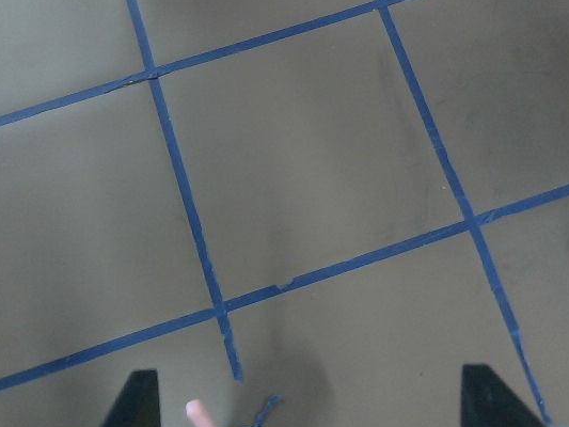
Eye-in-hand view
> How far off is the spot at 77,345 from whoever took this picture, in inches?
17.3 inches
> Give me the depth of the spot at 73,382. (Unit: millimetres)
435 millimetres
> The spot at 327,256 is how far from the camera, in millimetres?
458 millimetres
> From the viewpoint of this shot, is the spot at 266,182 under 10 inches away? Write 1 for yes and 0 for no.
0
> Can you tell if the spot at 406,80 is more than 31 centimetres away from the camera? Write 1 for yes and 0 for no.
1
